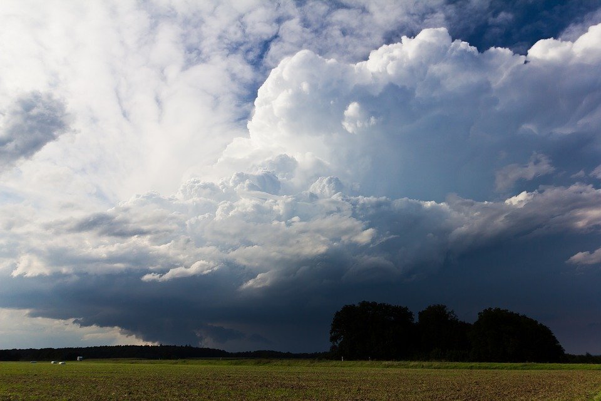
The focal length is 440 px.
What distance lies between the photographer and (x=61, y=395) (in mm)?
29656

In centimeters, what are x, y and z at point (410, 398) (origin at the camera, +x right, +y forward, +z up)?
(724, 2872, -1294)

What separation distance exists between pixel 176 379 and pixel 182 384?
22.7ft

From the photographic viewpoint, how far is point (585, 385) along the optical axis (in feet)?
127

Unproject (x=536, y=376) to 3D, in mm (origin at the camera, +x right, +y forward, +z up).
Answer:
(28041, 52031, -20836)

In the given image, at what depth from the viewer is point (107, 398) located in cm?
2731

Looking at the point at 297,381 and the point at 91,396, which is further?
the point at 297,381

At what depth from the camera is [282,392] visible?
3209 centimetres

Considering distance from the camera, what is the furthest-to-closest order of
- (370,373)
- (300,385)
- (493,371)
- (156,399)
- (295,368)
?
(295,368) > (493,371) > (370,373) > (300,385) > (156,399)

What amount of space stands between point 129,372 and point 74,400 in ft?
113

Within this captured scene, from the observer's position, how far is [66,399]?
27.1 metres

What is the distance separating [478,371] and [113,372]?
51794 mm

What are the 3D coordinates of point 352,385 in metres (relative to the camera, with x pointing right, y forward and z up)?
(4.57, 38.34, -16.12)

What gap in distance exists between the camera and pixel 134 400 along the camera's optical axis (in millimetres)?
26609

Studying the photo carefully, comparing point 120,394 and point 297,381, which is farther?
point 297,381

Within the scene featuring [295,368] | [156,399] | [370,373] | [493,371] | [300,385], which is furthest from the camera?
[295,368]

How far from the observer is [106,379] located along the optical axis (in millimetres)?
43969

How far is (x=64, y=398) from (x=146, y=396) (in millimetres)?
4960

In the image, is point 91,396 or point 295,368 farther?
point 295,368

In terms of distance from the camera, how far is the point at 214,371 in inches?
2436

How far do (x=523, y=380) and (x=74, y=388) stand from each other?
42062 mm

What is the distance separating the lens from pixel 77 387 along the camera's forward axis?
3516cm

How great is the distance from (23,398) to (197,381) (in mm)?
16694
